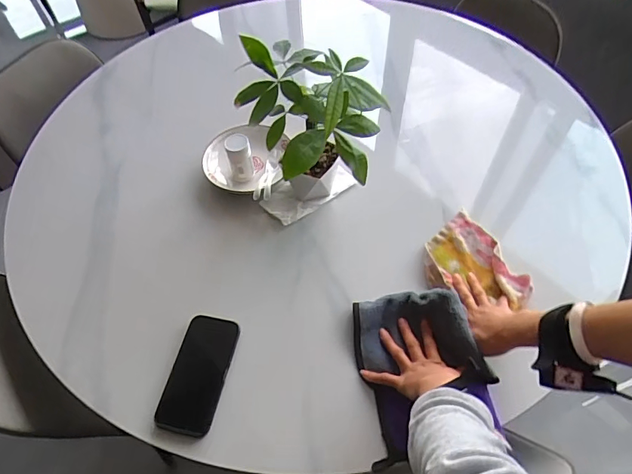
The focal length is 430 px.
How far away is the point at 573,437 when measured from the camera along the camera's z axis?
4.155 feet

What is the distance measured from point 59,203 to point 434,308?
2.491ft

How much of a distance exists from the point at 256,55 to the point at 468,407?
0.49m

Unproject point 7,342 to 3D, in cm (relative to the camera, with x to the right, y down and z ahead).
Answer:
(-52.3, 17.9, 71.5)

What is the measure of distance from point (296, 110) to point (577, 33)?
45.05 inches

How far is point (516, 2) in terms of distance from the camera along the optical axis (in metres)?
1.14

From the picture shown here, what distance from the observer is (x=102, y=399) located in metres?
0.60

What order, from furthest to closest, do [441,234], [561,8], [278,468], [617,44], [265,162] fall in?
[617,44] → [561,8] → [265,162] → [441,234] → [278,468]

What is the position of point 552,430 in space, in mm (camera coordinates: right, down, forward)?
(679, 558, 1277)

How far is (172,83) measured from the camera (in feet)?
4.12

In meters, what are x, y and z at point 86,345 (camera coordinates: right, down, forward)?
(-0.348, 0.164, 0.644)

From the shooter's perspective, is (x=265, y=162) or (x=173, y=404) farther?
(x=173, y=404)

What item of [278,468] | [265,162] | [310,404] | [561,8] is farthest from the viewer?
[561,8]

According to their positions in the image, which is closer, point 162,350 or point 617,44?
point 162,350

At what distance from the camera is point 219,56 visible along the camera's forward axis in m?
1.10

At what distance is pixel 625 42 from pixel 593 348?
1474 mm

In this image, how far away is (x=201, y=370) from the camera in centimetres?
135.7

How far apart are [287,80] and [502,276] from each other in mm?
435

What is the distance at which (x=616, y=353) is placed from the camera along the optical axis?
46.2 cm

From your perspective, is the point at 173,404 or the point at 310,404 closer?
the point at 310,404

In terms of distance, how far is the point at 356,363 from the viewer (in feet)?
2.10

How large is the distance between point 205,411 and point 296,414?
33.86 inches

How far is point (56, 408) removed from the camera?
2.317 ft
